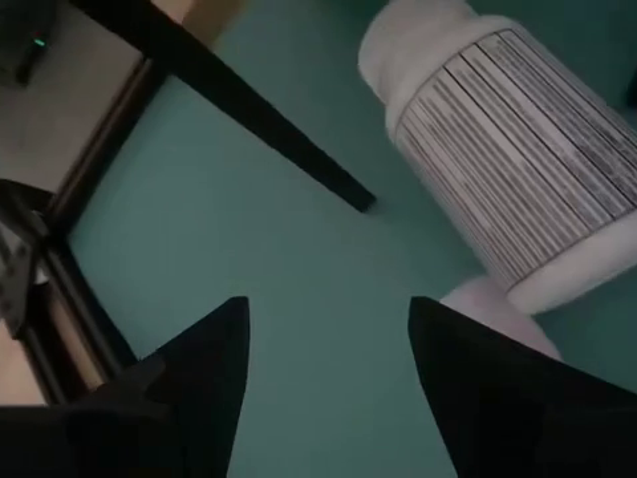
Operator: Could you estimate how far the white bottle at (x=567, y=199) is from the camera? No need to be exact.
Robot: I'd say 5 in.
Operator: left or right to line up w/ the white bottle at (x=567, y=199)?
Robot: Right, no doubt.
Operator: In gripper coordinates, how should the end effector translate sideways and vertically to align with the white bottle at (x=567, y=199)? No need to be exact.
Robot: It's 3 in right and 1 in up in the gripper's frame.
